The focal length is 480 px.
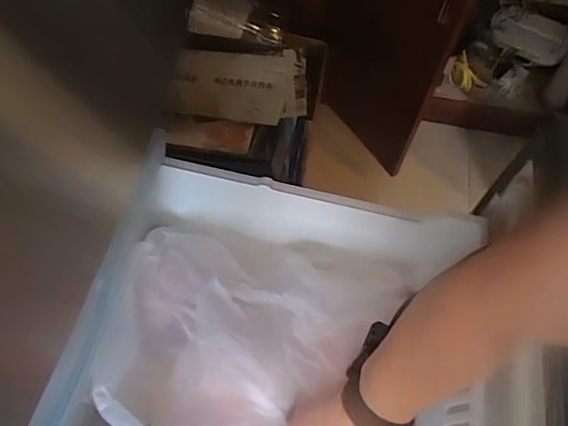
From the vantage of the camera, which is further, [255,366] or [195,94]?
[195,94]

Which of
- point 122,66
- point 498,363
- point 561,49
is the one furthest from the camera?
point 561,49

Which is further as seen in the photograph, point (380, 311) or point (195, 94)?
point (195, 94)

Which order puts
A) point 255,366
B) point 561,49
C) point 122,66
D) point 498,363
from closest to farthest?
point 498,363 < point 255,366 < point 122,66 < point 561,49

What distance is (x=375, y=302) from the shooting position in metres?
0.47

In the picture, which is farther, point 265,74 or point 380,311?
point 265,74

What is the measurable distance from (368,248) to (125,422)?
279 millimetres

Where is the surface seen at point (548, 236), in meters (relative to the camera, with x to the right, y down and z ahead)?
(0.150, 0.013, 0.274)

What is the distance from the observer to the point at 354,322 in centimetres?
46.4

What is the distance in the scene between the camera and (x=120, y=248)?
0.48 metres

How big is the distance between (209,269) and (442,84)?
3.608ft

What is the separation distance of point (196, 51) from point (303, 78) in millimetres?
179

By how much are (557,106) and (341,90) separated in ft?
1.98

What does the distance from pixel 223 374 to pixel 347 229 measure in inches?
7.17

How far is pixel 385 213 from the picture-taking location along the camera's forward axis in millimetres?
466

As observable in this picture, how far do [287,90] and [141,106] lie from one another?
0.23 meters

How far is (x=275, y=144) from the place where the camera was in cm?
88.1

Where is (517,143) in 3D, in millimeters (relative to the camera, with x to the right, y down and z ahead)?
(676, -202, 1400)

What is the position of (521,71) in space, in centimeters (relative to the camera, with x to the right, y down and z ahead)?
(64.9, -38.7, 132.4)

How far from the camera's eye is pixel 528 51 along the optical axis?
1.30m

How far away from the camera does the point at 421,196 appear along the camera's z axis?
129.8cm

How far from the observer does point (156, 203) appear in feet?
1.71

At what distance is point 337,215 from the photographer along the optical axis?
478 millimetres
